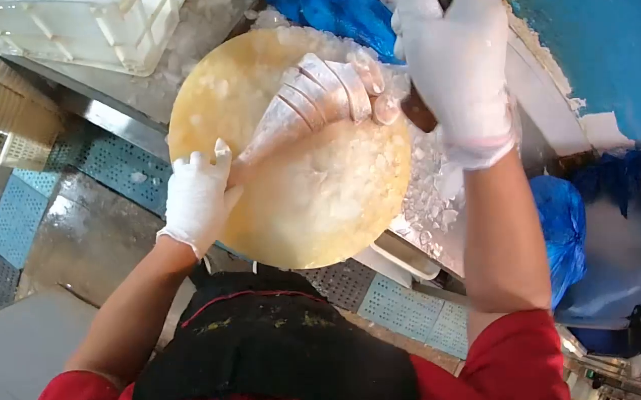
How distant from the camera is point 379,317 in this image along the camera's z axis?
1335 millimetres

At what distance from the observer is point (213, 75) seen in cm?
44.0

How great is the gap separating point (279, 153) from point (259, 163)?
0.034 meters

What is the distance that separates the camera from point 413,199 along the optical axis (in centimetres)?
57.9

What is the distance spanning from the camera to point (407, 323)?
1.373 meters

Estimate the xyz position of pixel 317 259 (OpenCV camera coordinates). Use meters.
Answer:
(-0.004, 0.091, 0.472)

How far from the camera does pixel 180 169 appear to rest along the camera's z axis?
0.369 m

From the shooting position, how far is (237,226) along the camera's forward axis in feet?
1.447

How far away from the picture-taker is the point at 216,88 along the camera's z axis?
1.442 ft

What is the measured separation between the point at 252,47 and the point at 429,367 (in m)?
0.499

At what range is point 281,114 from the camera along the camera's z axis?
1.452 ft

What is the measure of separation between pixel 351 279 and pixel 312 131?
94.3 centimetres

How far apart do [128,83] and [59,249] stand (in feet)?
3.483

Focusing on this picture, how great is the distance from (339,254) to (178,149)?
29.4cm

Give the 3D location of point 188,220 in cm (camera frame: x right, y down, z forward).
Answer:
(-15.1, 2.3, 33.4)

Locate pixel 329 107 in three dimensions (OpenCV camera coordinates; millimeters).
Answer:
(18, -141, 464)

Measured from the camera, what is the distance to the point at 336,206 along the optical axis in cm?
48.9
